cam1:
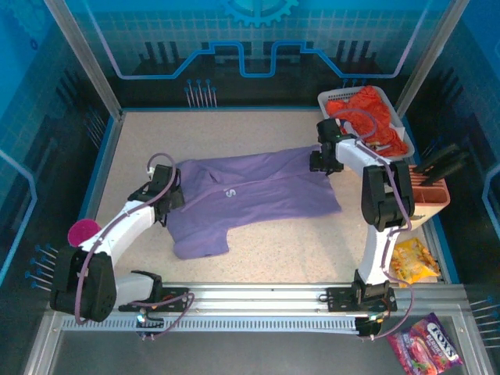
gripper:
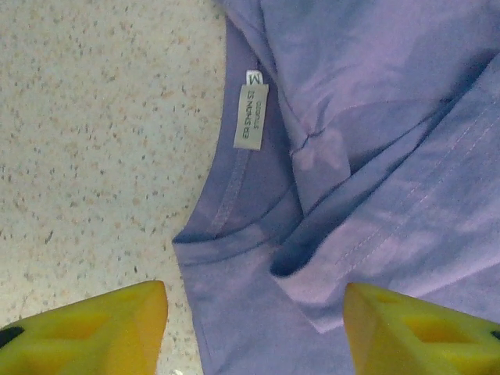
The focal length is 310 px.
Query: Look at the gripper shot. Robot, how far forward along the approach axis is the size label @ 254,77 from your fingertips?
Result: 13.0 cm
